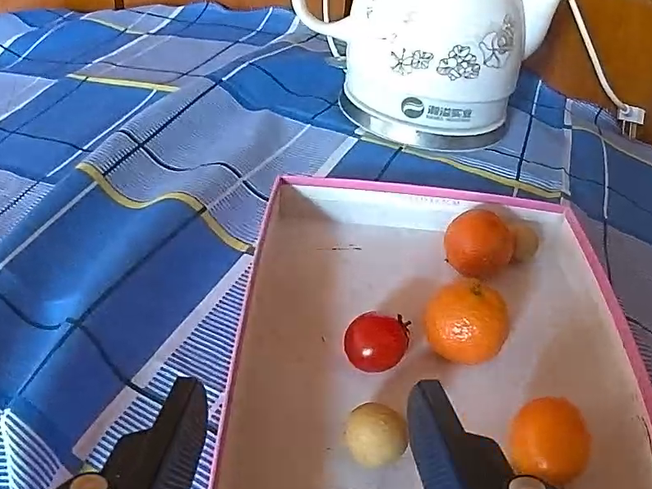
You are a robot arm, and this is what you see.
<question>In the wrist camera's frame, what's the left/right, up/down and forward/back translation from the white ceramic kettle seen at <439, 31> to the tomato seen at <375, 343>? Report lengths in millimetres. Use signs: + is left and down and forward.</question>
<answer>+67, +201, -114</answer>
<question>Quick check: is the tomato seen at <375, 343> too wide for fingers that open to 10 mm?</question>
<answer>Yes.</answer>
